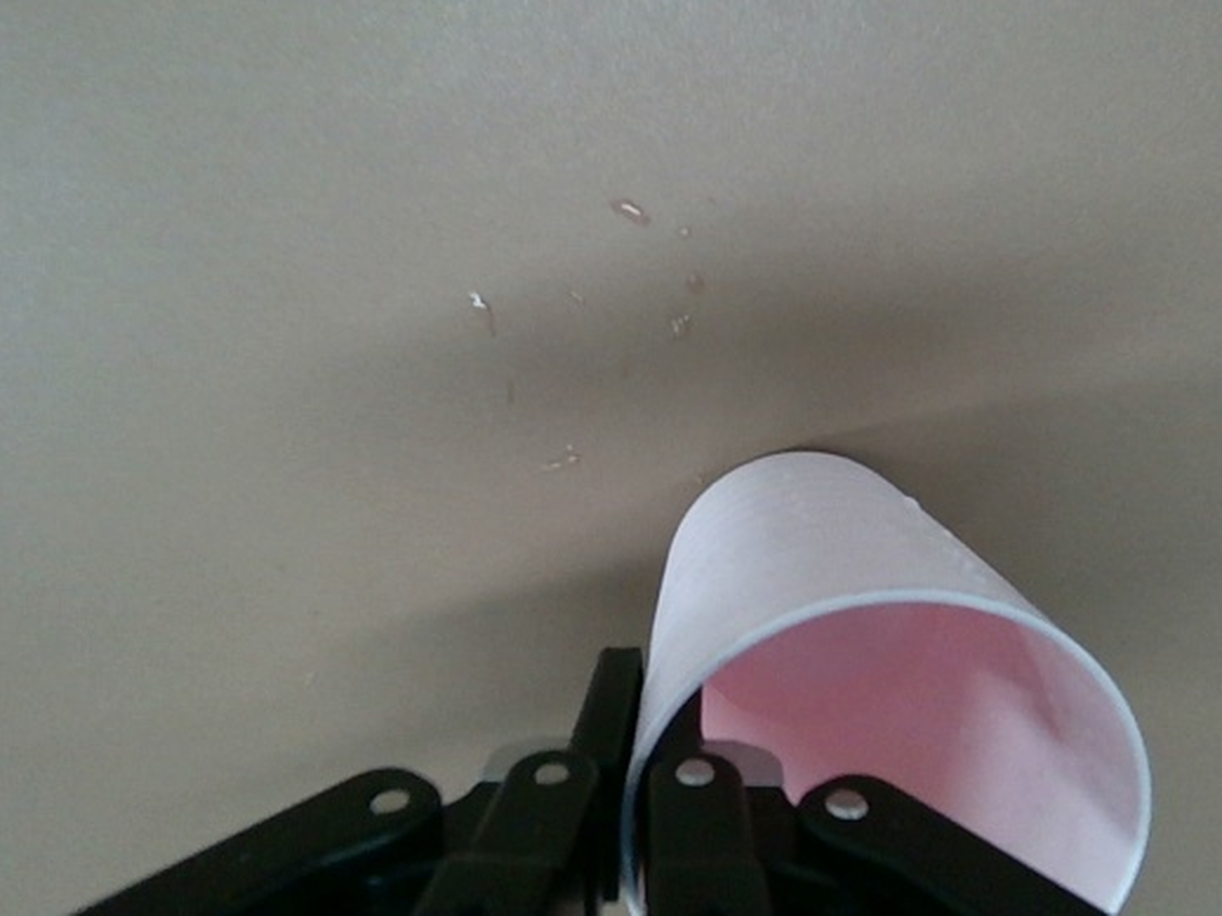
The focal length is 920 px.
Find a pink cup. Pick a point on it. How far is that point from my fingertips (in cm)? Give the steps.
Where the fingertips would meet: at (646, 706), depth ≈ 16.4 cm
Pink cup: at (851, 644), depth ≈ 20.6 cm
Forward = object depth − fingertip depth = 20.6 − 16.4 = 4.2 cm
Right of the fingertips ≈ 4.4 cm
Down from the fingertips ≈ 0.2 cm
Distance = √(forward² + right² + down²) = √(4.2² + 4.4² + 0.2²) = 6.1 cm
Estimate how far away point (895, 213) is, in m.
0.185
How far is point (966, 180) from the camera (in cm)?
18.3
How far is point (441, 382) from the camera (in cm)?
19.8
